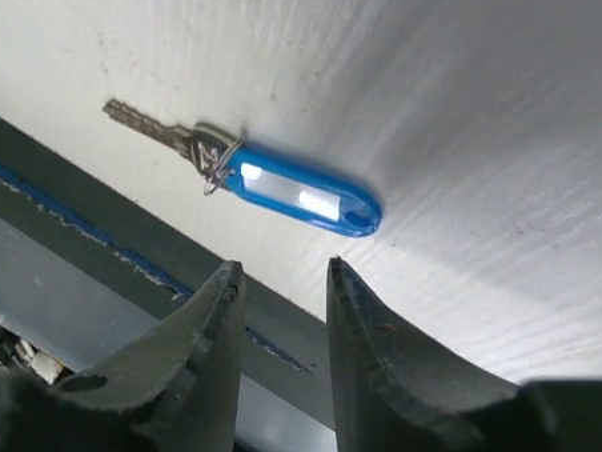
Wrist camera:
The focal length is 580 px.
What's the depth to the spot at (421, 376)? A rough figure will do. Spell it out. Eight centimetres.
Tell me the distance between the camera and the spot at (131, 139). A rough figure will do. Spell it out. Nineteen centimetres.
camera to the spot at (129, 120) distance pls
A rough figure will do. Spell it out. Eighteen centimetres.
